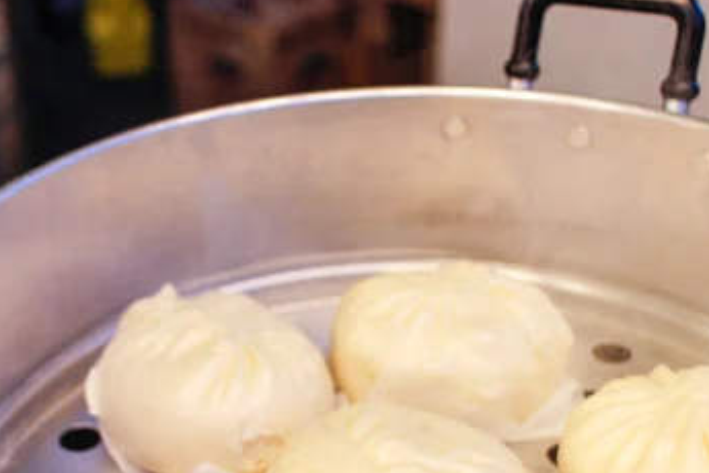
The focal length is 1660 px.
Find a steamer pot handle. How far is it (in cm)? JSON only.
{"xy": [613, 1], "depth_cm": 77.7}
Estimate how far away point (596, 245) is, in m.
0.866
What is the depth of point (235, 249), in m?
0.881
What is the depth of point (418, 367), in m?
0.780
